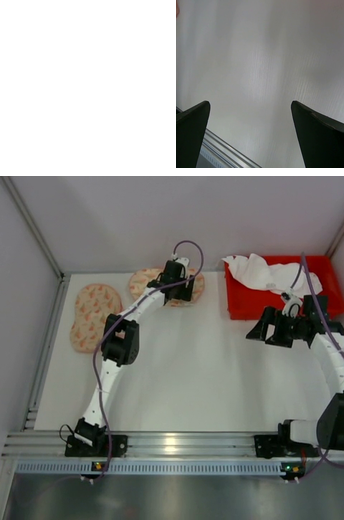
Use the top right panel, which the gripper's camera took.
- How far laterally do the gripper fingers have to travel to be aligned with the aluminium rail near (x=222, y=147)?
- 10.0 centimeters left
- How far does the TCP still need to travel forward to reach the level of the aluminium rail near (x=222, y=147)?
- about 5.4 centimeters
